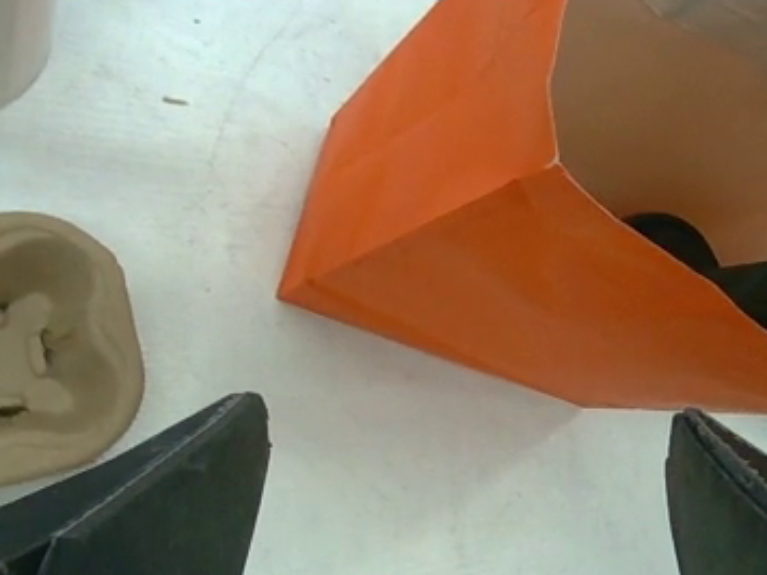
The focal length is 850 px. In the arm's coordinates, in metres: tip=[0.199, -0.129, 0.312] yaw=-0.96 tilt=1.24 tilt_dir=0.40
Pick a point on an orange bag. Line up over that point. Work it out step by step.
Orange bag: at (606, 74)
Spot straight below the gripper: (150, 517)
Error right in the image: about 0.145 m
Error up in the image: about 0.195 m
Image right, in the arm's axes = (cos(yaw), sin(yaw)) = (cos(-0.96), sin(-0.96)) = (0.574, -0.819)
Image up, in the arm's axes = (-sin(yaw), cos(yaw)) = (0.819, 0.574)
Move = error right * image right + error up * image up = 0.145 * (0.574, -0.819) + 0.195 * (0.819, 0.574) = (0.243, -0.007) m
Goal = tip + move = (0.199, -0.129) + (0.243, -0.007) = (0.442, -0.136) m
Length of the move = sqrt(0.243^2 + (-0.007)^2) = 0.243 m
Lined up before the move (within 0.02 m)? 0.243 >= 0.02, so no
